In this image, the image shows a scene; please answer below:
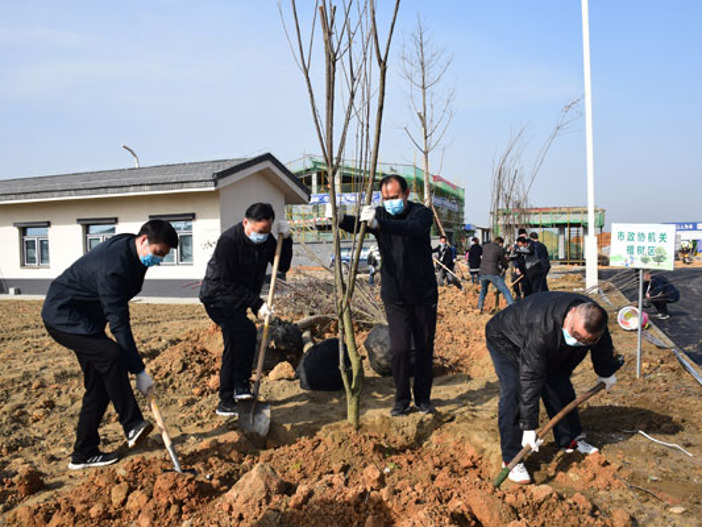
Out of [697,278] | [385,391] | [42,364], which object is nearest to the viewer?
[385,391]

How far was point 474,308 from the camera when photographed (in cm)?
1039

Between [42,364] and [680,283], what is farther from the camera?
[680,283]

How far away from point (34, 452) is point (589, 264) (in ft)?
42.1

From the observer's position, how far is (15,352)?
6818 millimetres

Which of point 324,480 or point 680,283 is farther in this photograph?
point 680,283

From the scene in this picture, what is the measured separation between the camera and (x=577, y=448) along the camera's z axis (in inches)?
134

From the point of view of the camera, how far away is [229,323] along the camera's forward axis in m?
4.13

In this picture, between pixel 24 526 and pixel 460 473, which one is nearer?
pixel 24 526

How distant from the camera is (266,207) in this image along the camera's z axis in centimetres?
399

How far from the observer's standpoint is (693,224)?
41228mm

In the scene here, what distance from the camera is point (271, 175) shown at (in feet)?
49.9

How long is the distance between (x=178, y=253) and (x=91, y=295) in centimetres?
1097

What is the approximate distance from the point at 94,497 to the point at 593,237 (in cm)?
1307

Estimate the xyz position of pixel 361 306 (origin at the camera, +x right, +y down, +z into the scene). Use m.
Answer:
(0.15, 0.59, 7.24)

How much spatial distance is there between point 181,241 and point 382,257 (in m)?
10.8

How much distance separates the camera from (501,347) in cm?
332

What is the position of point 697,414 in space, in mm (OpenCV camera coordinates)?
(2698, 1175, 4041)

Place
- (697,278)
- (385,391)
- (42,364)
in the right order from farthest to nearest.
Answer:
1. (697,278)
2. (42,364)
3. (385,391)

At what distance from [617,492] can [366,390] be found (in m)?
2.34

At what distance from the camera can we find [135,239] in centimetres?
346

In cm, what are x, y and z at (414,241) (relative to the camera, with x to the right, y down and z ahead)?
(46, -16, 379)

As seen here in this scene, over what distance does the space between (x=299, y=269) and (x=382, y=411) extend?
521 cm
